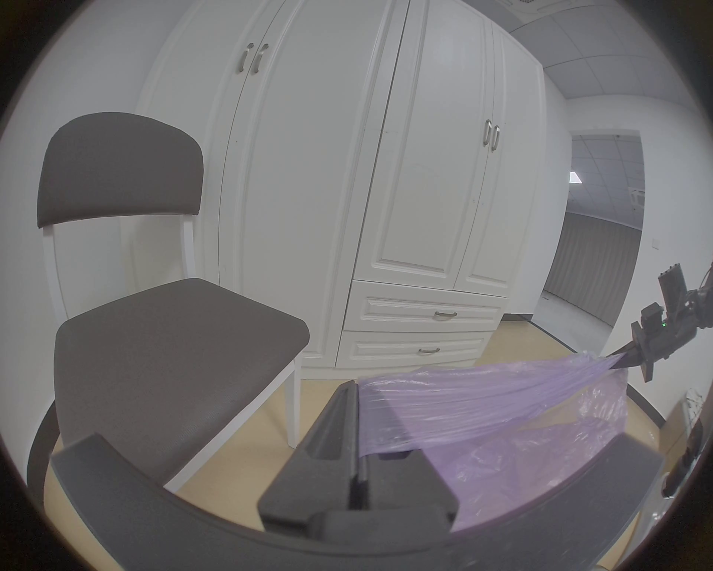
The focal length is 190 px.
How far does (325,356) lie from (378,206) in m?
0.535

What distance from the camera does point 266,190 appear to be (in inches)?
17.38

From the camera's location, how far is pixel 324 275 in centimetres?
56.3

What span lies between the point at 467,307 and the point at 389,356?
0.383m

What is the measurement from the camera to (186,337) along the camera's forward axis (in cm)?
21.5

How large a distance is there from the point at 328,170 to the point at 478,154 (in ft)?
1.702

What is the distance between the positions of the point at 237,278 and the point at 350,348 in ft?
1.465

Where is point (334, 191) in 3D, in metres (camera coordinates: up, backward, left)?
(0.252, -0.481, 0.057)

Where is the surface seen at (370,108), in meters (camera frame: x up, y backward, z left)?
(0.484, -0.408, -0.039)

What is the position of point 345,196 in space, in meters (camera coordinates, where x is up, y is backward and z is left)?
(0.242, -0.491, 0.029)

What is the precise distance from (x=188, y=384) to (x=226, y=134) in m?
0.563

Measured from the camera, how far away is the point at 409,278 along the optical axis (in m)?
0.628

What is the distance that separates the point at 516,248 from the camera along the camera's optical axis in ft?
2.280

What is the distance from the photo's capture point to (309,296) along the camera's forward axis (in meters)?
0.577

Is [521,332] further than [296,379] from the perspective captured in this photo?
Yes

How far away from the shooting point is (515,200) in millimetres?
607

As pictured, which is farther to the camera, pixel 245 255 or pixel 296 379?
pixel 245 255

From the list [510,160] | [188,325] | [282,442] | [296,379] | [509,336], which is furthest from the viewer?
[509,336]

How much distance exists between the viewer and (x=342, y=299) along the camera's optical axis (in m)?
0.604

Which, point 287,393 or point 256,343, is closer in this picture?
point 256,343

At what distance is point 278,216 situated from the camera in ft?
1.555

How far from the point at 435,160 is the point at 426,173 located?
2.05 inches

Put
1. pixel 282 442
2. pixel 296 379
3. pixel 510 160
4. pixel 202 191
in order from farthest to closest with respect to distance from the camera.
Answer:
pixel 510 160 > pixel 282 442 > pixel 202 191 > pixel 296 379
